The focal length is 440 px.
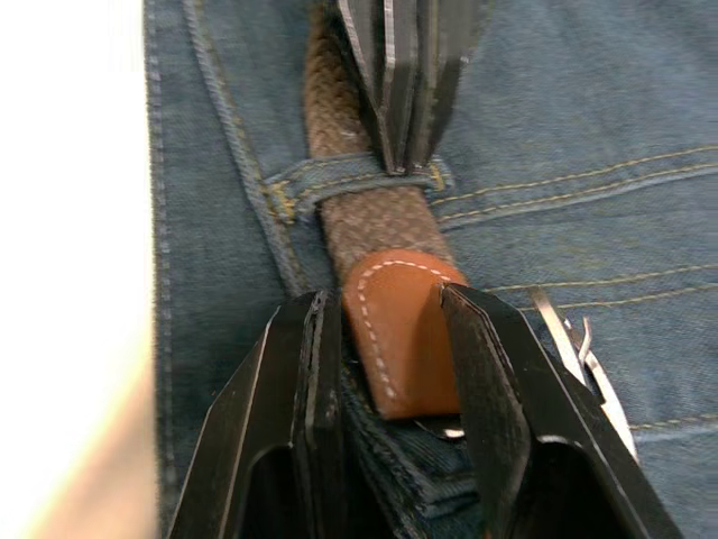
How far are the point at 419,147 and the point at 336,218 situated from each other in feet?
0.091

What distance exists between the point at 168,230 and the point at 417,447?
8.0cm

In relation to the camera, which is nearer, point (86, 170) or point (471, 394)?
point (471, 394)

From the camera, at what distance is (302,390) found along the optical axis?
6.4cm

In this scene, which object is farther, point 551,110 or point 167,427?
point 551,110

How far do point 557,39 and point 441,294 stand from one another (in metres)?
0.117

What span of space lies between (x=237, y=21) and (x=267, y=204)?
0.226ft

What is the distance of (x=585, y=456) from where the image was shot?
56mm

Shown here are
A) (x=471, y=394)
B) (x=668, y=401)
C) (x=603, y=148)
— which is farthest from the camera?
(x=603, y=148)

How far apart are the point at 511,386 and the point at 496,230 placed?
0.068m

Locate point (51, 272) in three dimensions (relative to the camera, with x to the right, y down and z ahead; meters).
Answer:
(-0.080, 0.002, 0.113)

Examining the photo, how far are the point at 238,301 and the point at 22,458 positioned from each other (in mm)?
57

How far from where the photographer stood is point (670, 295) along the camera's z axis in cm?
11.9

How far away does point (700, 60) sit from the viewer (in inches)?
6.28

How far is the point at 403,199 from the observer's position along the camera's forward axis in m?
0.115

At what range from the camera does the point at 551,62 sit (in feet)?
0.497

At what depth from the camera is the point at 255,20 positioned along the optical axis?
0.141 meters

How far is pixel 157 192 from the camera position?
0.118 m

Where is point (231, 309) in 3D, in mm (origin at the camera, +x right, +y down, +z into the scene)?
(-31, 11, 108)

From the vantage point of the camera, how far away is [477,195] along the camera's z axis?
127 mm

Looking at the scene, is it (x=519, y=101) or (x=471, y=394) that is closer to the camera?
(x=471, y=394)

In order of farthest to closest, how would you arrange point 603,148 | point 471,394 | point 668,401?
point 603,148 → point 668,401 → point 471,394

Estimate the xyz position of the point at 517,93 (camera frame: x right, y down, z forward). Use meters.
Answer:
(0.052, -0.056, 0.144)
